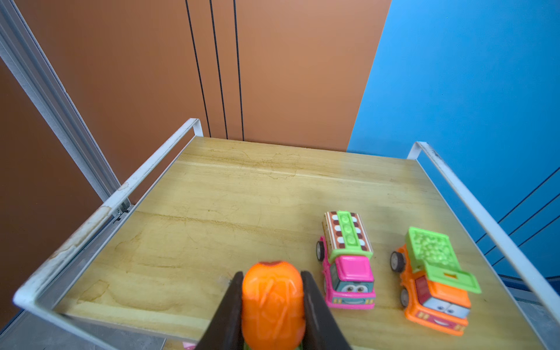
Q: Depth of pixel (280, 110) from the viewer? Reply in plain English.
A: It's 34.9 cm away.
Q: Not the pixel distance, the real one: how far is the small orange-topped plastic toy vehicle at (273, 302) from the white-framed two-tier shelf at (231, 194)? Reply in plain English.
A: Roughly 13.2 cm in a straight line.
Q: Say which is more distant from the camera: the small orange-topped plastic toy vehicle at (273, 302) or the white-framed two-tier shelf at (231, 194). Reply in plain English.
A: The white-framed two-tier shelf sits farther back.
Q: Note to self: check how much farther pixel (299, 143) is from the camera than the pink cartoon truck at (347, 266). Reply in plain English.
A: Pixel (299, 143) is farther by 26.8 cm.
Q: Which object lies further away from the lens, the orange truck at (430, 279) or pixel (166, 84)? Reply in plain English.
A: Pixel (166, 84) lies farther out.
Q: Depth-wise, pixel (254, 146) or pixel (246, 95): which comes first? Reply in plain English.
A: Pixel (254, 146) is nearer.
